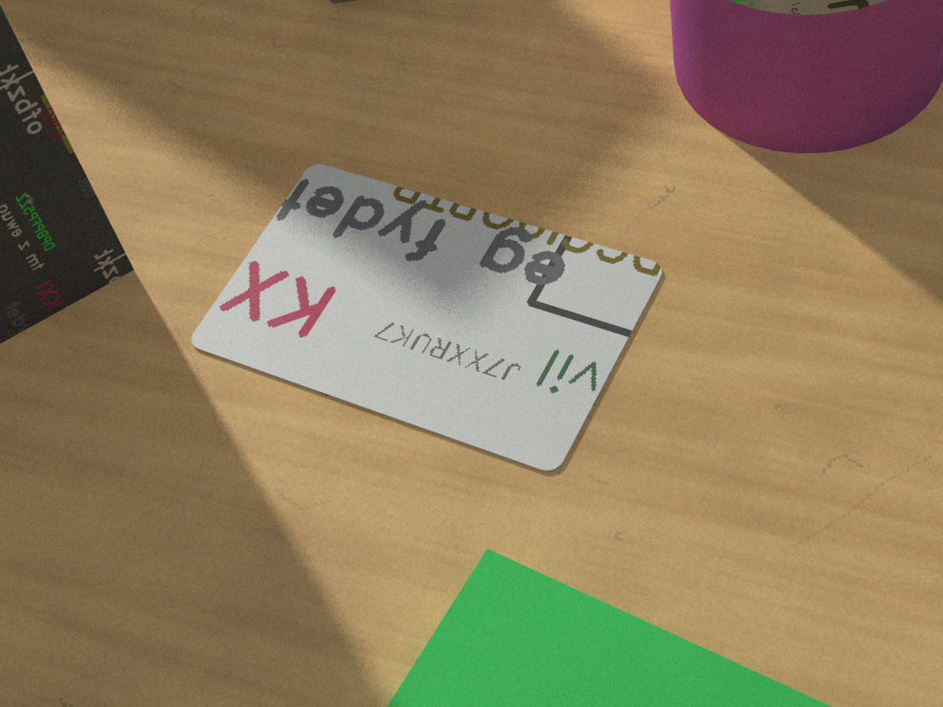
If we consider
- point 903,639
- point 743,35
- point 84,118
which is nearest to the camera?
point 903,639

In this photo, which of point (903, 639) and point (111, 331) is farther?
point (111, 331)

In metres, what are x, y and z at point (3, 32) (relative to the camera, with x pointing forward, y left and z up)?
(0.299, 0.085, 0.059)

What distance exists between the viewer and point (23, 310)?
1.141 ft

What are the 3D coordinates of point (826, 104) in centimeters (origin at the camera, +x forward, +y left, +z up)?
(33.7, -7.3, 5.1)

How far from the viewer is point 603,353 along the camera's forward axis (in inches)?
12.84

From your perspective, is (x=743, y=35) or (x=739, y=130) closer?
(x=743, y=35)

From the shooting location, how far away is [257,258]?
1.162 ft

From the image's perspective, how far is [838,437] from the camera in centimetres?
30.8

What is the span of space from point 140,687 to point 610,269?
12.5 centimetres

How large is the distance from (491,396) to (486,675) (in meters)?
0.061

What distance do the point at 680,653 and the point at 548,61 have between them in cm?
15.2

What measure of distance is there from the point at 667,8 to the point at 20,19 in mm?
162

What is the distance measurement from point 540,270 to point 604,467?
5.0 centimetres

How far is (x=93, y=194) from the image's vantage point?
337 mm

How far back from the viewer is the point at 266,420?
0.330 metres

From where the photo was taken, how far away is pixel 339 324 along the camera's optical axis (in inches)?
13.39

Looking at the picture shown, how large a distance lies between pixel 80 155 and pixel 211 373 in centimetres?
7.6

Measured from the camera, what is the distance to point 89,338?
0.349 meters

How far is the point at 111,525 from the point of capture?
32.1 cm

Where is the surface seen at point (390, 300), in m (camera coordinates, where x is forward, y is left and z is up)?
(0.342, 0.017, 0.011)

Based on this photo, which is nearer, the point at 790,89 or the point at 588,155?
the point at 790,89

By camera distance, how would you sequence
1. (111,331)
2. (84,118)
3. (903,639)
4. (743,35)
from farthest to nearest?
(84,118) > (111,331) > (743,35) > (903,639)
